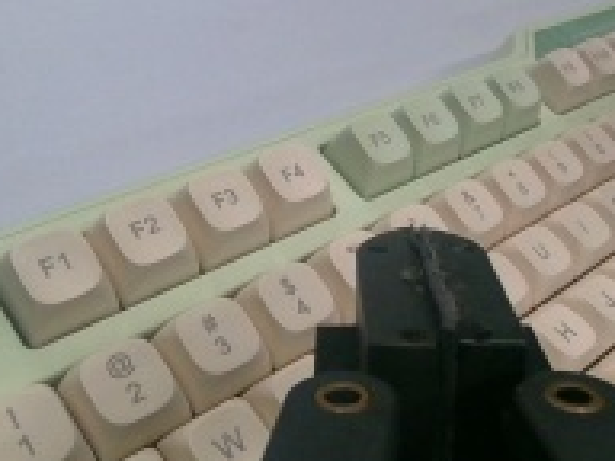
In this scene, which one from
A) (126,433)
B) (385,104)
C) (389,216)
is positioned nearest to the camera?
(126,433)

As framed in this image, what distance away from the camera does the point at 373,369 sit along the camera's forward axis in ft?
0.25

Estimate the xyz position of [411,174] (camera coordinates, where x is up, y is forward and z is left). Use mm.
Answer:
(14, 183, -27)

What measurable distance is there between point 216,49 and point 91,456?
17.3 cm

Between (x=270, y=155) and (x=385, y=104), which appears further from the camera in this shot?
(x=385, y=104)

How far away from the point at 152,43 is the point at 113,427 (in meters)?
0.17

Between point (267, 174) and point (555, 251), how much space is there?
7.5 cm

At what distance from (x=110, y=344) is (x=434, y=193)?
0.09 metres

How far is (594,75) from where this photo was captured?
9.00 inches

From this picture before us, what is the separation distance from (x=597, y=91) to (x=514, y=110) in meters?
0.05

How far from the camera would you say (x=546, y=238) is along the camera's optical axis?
0.17 metres

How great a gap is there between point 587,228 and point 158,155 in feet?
0.41

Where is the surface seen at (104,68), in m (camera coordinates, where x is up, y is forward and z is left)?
(0.052, 0.235, 0.066)

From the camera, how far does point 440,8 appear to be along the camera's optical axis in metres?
0.31

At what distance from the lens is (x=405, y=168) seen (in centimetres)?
17.9

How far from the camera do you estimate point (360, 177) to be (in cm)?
17.5

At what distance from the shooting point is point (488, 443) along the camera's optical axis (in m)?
0.08

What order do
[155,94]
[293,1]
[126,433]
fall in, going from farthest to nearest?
[293,1]
[155,94]
[126,433]

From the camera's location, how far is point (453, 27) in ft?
1.00

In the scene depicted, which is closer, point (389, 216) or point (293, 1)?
point (389, 216)

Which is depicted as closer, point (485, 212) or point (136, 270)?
point (136, 270)

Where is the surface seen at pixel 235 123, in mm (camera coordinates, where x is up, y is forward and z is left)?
(34, 231, 23)

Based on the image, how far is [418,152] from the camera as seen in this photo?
18.4 cm
